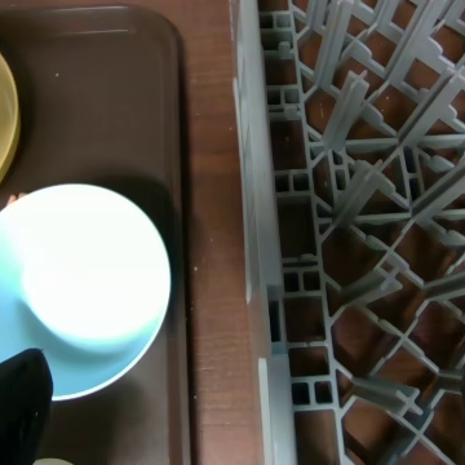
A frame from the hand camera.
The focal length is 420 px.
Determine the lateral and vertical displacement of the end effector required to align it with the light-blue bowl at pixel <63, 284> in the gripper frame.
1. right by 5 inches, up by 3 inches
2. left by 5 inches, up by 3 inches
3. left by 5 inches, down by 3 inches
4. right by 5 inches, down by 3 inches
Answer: 3
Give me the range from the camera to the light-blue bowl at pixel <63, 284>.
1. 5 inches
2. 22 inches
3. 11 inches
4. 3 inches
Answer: 3
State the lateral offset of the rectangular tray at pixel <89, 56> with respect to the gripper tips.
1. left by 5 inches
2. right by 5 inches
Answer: 1
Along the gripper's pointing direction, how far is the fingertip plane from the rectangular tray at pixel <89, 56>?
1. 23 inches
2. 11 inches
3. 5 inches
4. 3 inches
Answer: 2
